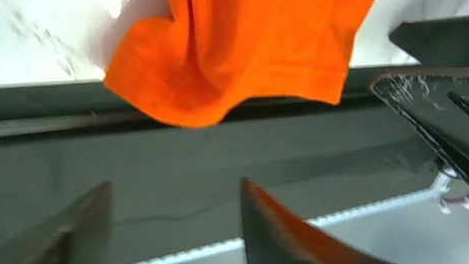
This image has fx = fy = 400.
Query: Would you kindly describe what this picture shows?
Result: A bright orange cloth lies on a white surface and hangs over its dark grey edge, with a black object at the right and blurry gripper tips at the bottom.
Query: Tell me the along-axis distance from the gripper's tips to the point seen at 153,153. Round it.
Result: around 0.07 meters
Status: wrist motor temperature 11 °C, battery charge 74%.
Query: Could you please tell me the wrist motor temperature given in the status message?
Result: The wrist motor temperature is 11 °C.
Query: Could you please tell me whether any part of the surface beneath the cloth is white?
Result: Yes, part of the surface beneath the cloth is white.
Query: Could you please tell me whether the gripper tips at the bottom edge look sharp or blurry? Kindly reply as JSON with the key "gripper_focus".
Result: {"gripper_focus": "blurry"}
